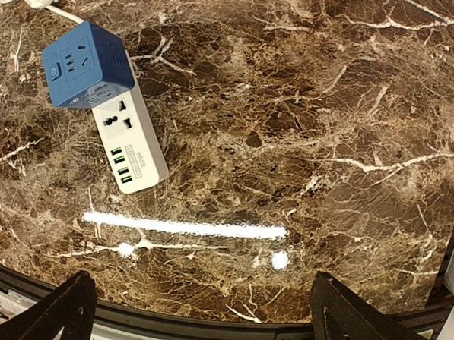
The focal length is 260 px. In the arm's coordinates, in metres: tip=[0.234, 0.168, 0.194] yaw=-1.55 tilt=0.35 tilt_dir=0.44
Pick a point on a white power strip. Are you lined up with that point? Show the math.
White power strip: pixel (130, 142)
Going straight down, the gripper lands at: (230, 184)
Gap right in the picture ≈ -0.098 m
Gap up in the picture ≈ 0.047 m
Picture right, in the arm's axes = (cos(yaw), sin(yaw)) = (cos(-1.55), sin(-1.55)) = (0.021, -1.000)
Picture up, in the arm's axes = (-sin(yaw), cos(yaw)) = (1.000, 0.021)
Move = gap right · picture right + gap up · picture up = -0.098 · (0.021, -1.000) + 0.047 · (1.000, 0.021) = (0.045, 0.099) m
Goal = tip + move = (0.234, 0.168) + (0.045, 0.099) = (0.279, 0.267) m
Length of the move = √(0.045² + 0.099²) = 0.109 m
Lined up (within 0.02 m)? 0.109 ≥ 0.02, so no
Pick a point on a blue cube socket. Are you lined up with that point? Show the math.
Blue cube socket: pixel (87, 70)
Going straight down, the gripper lands at: (230, 184)
Gap right in the picture ≈ -0.107 m
Gap up in the picture ≈ 0.109 m
Picture right, in the arm's axes = (cos(yaw), sin(yaw)) = (cos(-1.55), sin(-1.55)) = (0.021, -1.000)
Picture up, in the arm's axes = (-sin(yaw), cos(yaw)) = (1.000, 0.021)
Move = gap right · picture right + gap up · picture up = -0.107 · (0.021, -1.000) + 0.109 · (1.000, 0.021) = (0.107, 0.109) m
Goal = tip + move = (0.234, 0.168) + (0.107, 0.109) = (0.341, 0.277) m
Length of the move = √(0.107² + 0.109²) = 0.153 m
Lined up (within 0.02 m)? 0.153 ≥ 0.02, so no
